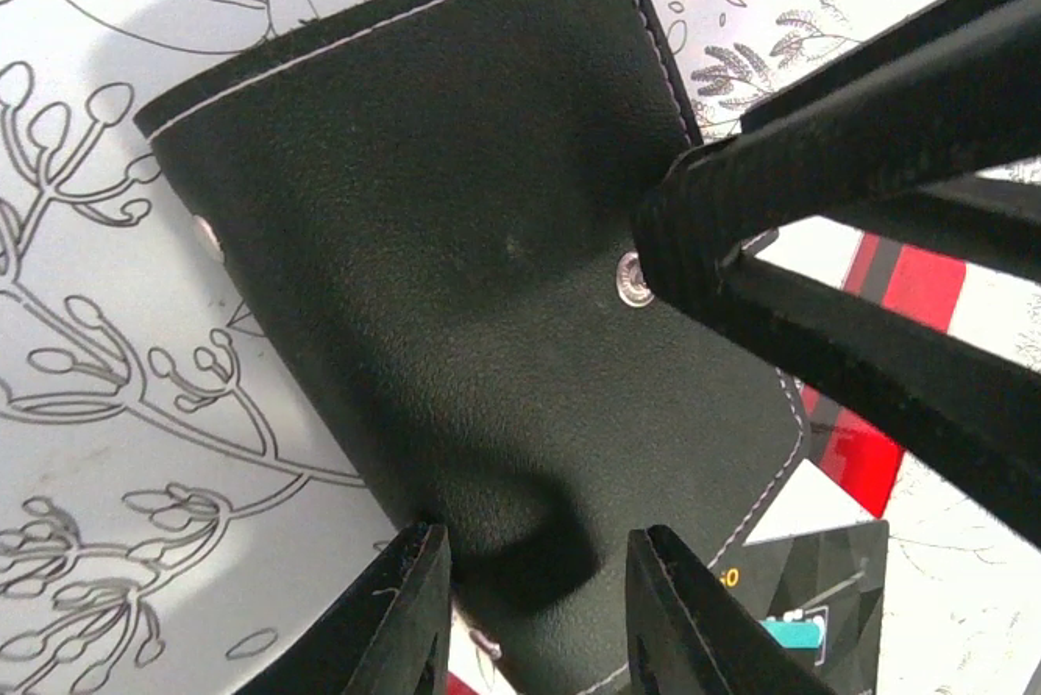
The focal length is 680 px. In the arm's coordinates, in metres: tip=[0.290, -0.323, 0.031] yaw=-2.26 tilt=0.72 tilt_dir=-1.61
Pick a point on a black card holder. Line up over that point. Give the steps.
Black card holder: pixel (417, 155)
Going straight down, the gripper lands at: (519, 550)
Error right in the image ≈ -0.017 m
Error up in the image ≈ 0.056 m
Image right, in the arm's axes = (cos(yaw), sin(yaw)) = (cos(-2.26), sin(-2.26)) = (-0.636, -0.772)
Image up, in the arm's axes = (-sin(yaw), cos(yaw)) = (0.772, -0.636)
Move = error right × image right + error up × image up = -0.017 × (-0.636, -0.772) + 0.056 × (0.772, -0.636) = (0.054, -0.022) m
New position = tip + move = (0.290, -0.323) + (0.054, -0.022) = (0.344, -0.345) m
Length of the move = √(0.054² + (-0.022)²) = 0.058 m
Lined up already (within 0.02 m)? 0.058 ≥ 0.02, so no
